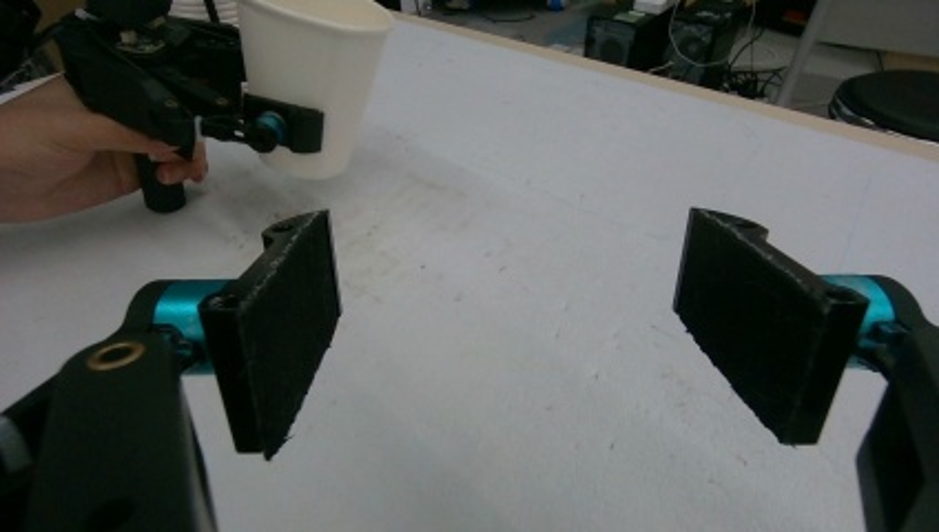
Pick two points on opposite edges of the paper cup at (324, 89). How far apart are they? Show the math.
True size ≈ 6.0 cm
Edges: (249, 89), (368, 89)
Size in the image = 368 − 249 = 119 px
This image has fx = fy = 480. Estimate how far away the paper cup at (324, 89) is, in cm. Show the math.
Depth = focal length × true size ÷ size in the image = 480 × 6.0 ÷ 119 = 24.2 cm
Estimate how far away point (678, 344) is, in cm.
22.8
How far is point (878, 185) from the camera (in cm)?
31.9
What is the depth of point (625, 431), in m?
0.197
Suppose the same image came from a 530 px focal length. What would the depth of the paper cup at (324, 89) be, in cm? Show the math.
Depth = focal length × true size ÷ size in the image = 530 × 6.0 ÷ 119 = 26.7 cm
